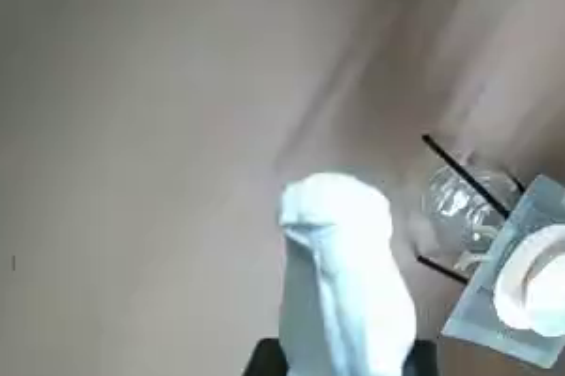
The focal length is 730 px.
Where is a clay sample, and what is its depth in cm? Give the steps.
Pixel: (339, 318)
Opposite edges: (279, 326), (415, 329)
Size in pixels = √((415 - 279)² + (329 - 326)²) = 136 px
True size ≈ 2.7 cm
Depth = focal length · true size / size in pixels = 730 · 2.7 / 136 = 14.5 cm
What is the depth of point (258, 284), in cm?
54.2
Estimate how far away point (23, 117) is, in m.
0.426
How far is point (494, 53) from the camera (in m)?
0.567
